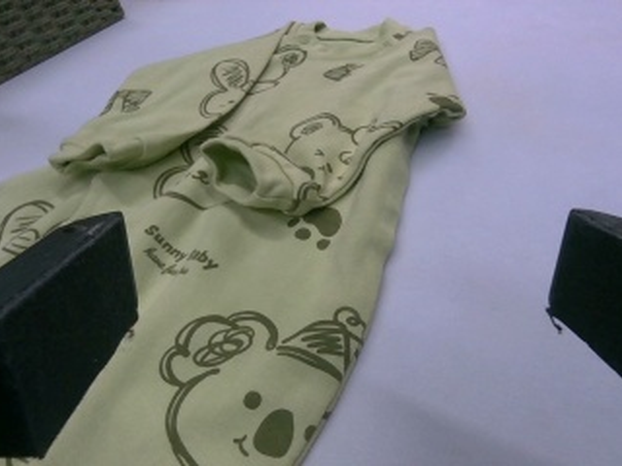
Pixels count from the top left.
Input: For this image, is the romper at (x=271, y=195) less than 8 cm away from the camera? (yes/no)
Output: No.
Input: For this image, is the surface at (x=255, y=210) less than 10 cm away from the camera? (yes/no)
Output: No.
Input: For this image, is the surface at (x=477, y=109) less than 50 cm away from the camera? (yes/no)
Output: Yes.
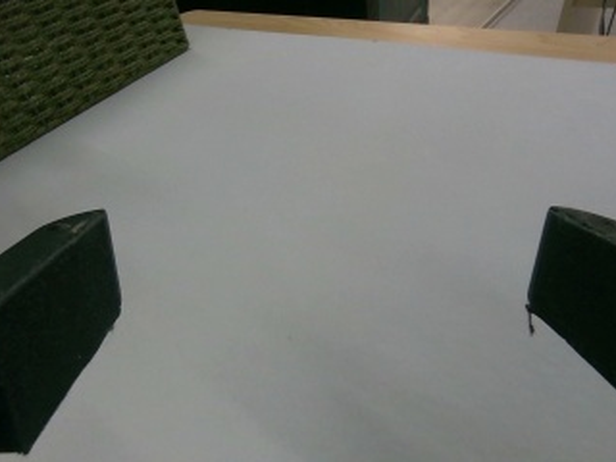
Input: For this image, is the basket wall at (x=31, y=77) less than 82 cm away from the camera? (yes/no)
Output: Yes.
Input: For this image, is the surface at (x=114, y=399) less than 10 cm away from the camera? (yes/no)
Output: No.
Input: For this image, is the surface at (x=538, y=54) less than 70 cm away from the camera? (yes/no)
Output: Yes.
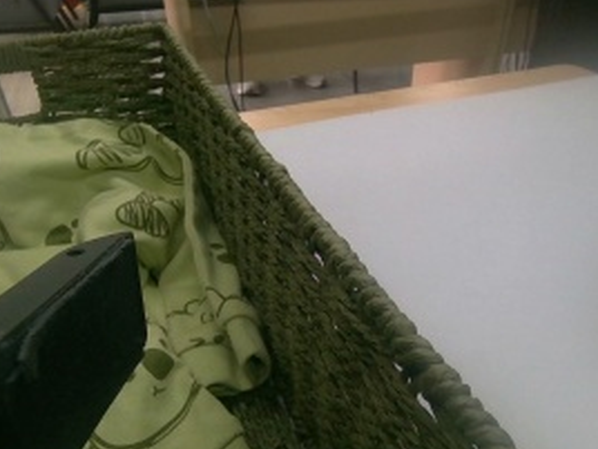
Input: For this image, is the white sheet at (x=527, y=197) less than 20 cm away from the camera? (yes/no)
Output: No.
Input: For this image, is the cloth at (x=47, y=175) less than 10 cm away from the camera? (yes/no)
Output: No.
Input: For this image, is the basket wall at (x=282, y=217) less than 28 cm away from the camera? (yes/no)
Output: Yes.
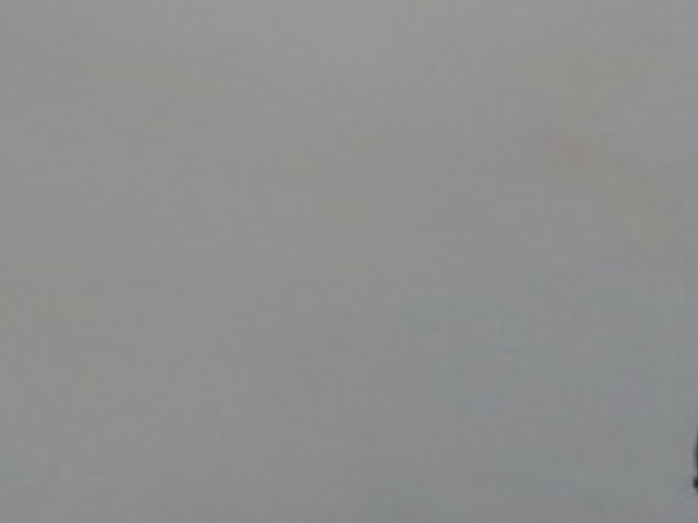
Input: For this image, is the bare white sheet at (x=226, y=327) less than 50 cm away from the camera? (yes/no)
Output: Yes.
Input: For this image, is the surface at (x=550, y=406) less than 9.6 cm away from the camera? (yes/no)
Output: No.
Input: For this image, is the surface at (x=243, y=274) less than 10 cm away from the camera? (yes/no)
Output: No.
